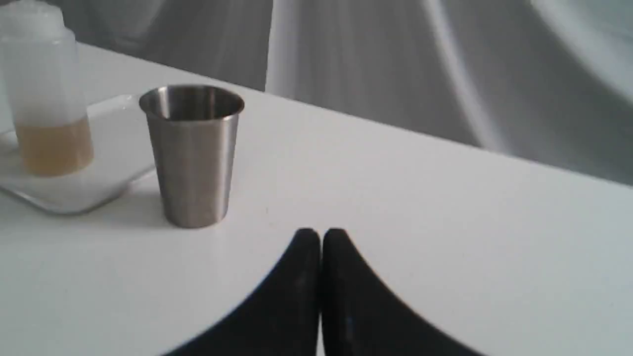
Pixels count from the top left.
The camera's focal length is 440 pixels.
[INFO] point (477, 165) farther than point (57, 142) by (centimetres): 18
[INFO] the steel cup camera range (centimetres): 38
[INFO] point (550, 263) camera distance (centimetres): 46
